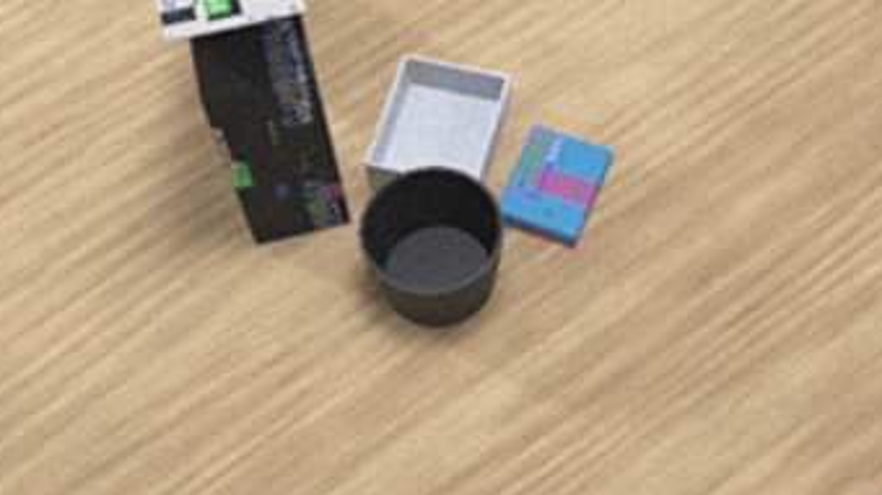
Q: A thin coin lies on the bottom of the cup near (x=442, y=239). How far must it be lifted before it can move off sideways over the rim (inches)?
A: 1.9
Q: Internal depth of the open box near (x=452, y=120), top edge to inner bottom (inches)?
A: 1.0
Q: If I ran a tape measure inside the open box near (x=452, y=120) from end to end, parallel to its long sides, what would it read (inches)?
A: 2.7
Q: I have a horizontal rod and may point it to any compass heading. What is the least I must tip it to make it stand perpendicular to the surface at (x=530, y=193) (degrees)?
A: 90
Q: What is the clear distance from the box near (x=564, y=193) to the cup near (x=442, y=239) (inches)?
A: 0.4
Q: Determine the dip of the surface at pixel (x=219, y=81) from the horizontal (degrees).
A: 1
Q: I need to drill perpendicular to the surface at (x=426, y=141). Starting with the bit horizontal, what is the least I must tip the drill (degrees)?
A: 90
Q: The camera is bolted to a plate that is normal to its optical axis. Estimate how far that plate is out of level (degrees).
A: 28
